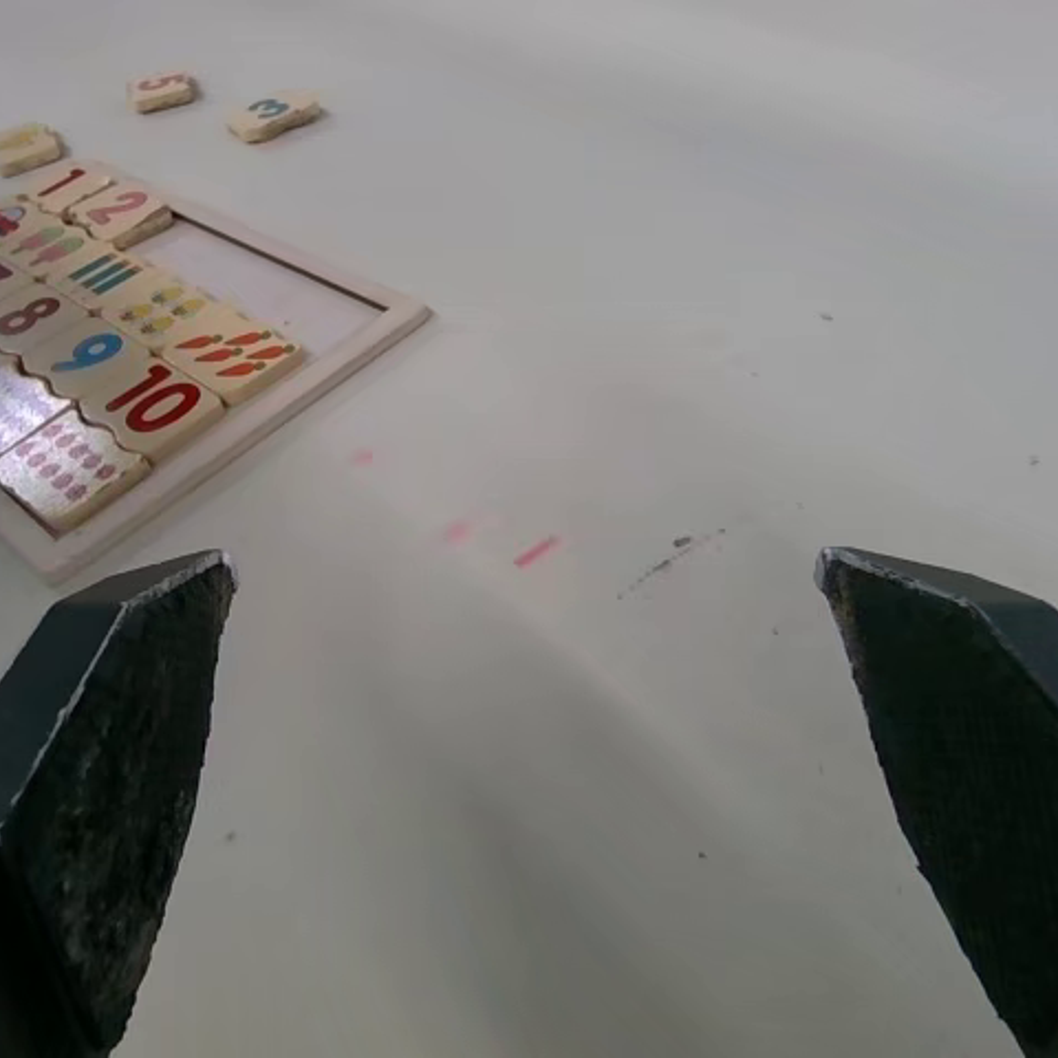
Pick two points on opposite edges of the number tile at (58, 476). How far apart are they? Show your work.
Physical size ≈ 2.8 cm
Endpoints: (22, 504), (112, 436)
Size in the image = √((112 − 22)² + (504 − 436)²) = 113 px
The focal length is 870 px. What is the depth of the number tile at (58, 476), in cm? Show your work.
Distance from the camera = focal length × physical size / size in the image = 870 × 2.8 / 113 = 21.6 cm
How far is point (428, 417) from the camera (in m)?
0.22
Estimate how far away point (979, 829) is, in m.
0.07
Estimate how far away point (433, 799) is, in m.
0.15
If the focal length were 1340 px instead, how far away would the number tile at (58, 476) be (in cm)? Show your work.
Distance from the camera = focal length × physical size / size in the image = 1340 × 2.8 / 113 = 33.2 cm
